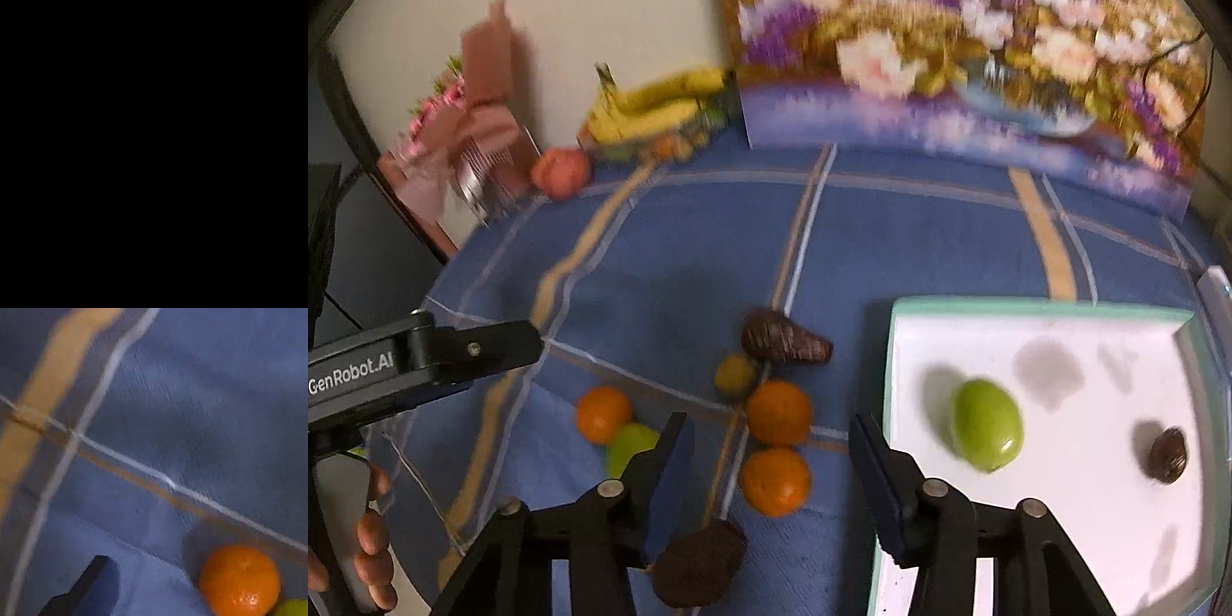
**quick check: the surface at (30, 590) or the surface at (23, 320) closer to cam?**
the surface at (30, 590)

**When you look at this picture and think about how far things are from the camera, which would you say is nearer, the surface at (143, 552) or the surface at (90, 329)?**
the surface at (143, 552)

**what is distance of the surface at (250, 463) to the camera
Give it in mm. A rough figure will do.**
190 millimetres

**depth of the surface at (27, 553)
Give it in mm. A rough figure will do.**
169 millimetres

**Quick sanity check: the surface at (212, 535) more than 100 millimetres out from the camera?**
yep

